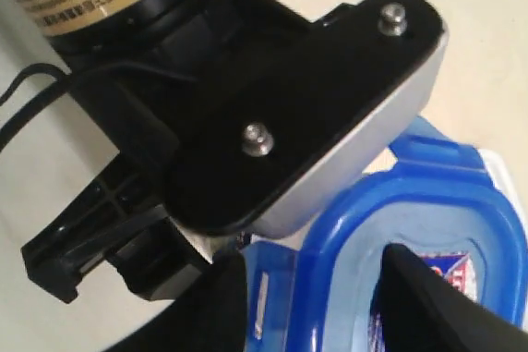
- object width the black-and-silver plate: 0.031 m
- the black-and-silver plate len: 0.070 m
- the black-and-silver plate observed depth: 0.092 m
